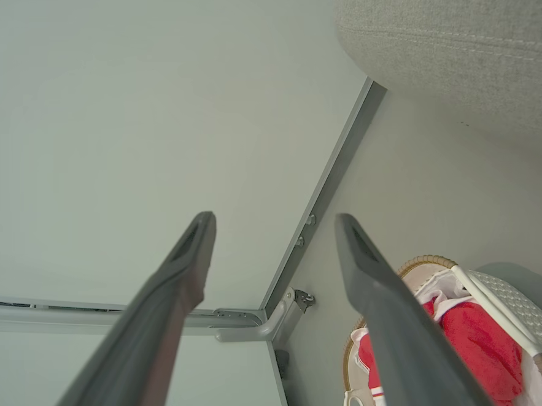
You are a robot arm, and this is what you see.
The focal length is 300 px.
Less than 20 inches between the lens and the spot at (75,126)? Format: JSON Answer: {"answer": false}
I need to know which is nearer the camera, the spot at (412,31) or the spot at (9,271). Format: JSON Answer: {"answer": "spot at (412,31)"}
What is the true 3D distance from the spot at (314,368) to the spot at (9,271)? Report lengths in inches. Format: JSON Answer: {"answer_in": 33.3}
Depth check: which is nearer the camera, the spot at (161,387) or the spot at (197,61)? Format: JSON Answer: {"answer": "spot at (161,387)"}
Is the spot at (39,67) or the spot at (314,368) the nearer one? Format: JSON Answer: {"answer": "spot at (39,67)"}
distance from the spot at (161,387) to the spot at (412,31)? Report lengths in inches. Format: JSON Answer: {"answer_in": 10.9}
